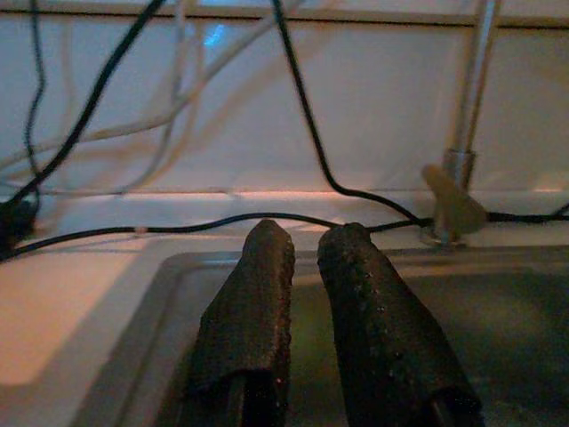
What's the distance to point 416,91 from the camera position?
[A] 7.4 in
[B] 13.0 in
[B] 13.0 in
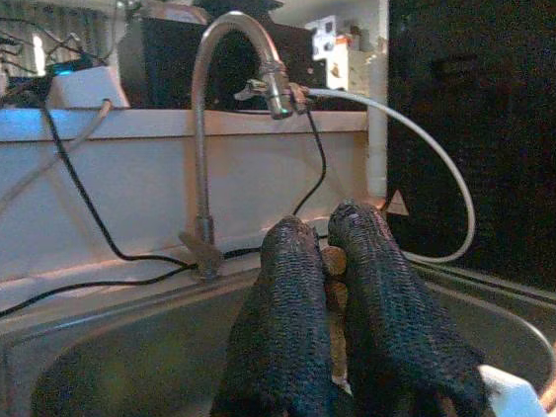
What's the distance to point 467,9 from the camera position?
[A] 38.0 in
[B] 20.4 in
[B] 20.4 in
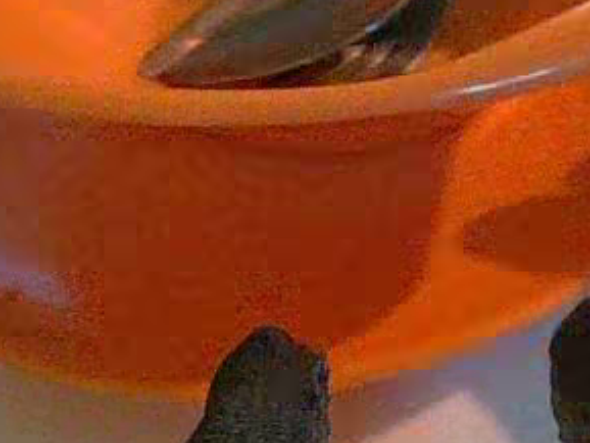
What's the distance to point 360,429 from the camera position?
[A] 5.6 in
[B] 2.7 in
[A] 5.6 in
